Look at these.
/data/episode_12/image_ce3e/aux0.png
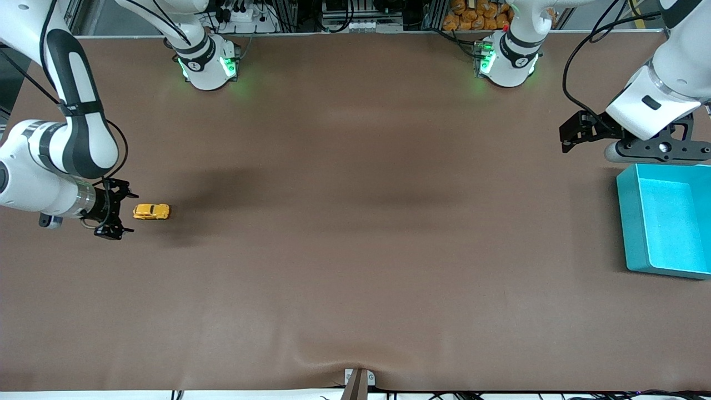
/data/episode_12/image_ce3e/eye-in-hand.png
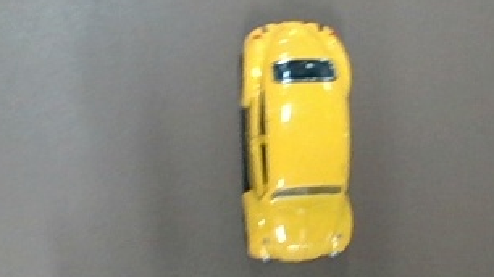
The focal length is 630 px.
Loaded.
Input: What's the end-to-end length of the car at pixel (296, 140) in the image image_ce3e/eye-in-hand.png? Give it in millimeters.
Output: 108
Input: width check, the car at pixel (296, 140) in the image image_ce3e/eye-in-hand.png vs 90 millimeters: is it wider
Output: No
